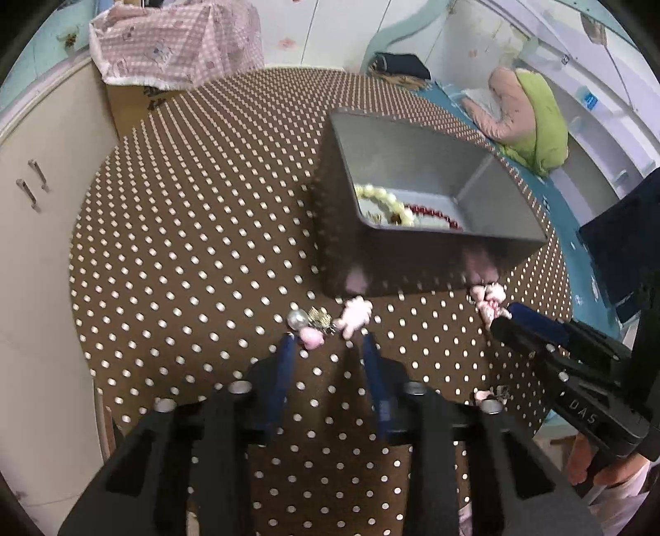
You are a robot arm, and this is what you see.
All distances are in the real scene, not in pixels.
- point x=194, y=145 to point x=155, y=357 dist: 18.7 centimetres
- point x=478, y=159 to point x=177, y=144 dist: 27.3 centimetres
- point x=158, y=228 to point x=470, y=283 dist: 22.6 centimetres
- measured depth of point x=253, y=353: 12.6 centimetres
